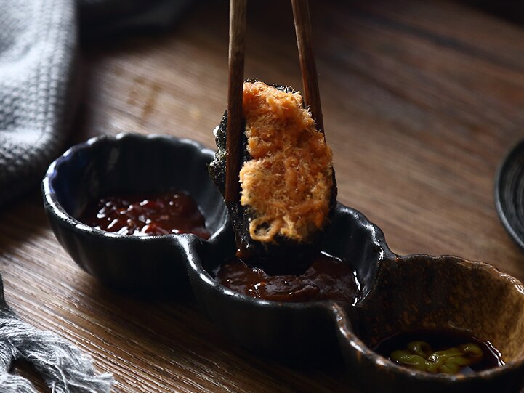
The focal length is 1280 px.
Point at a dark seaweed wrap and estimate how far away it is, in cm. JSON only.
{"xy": [242, 217], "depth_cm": 45.4}
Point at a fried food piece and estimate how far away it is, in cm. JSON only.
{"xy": [278, 179], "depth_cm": 44.8}
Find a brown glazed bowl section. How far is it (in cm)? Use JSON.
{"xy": [440, 310], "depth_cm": 45.9}
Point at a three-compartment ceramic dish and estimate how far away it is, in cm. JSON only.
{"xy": [304, 322], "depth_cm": 44.5}
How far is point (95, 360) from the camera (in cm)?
47.0
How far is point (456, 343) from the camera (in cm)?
45.0
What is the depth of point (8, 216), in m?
0.547
